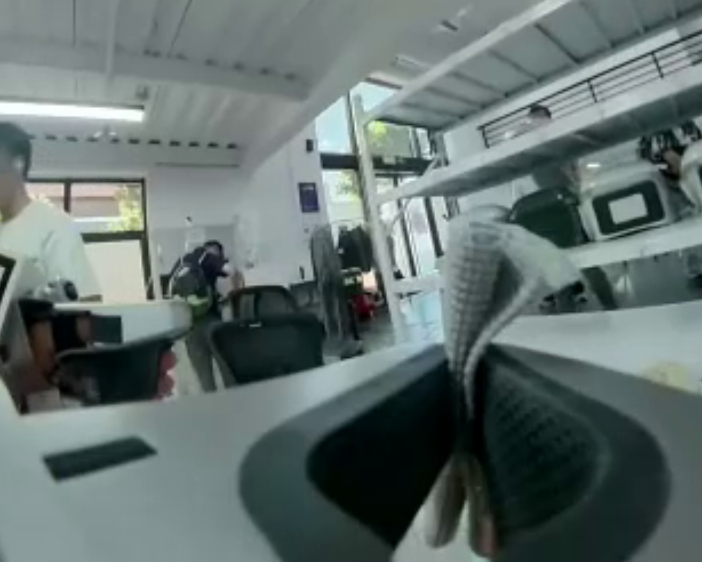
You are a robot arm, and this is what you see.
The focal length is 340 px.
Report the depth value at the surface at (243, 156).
4.44 m

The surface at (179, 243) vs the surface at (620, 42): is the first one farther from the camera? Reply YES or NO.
YES

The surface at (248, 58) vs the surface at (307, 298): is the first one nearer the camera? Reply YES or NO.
YES

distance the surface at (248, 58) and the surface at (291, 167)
2.30 m

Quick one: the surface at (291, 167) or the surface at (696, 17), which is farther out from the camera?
the surface at (291, 167)

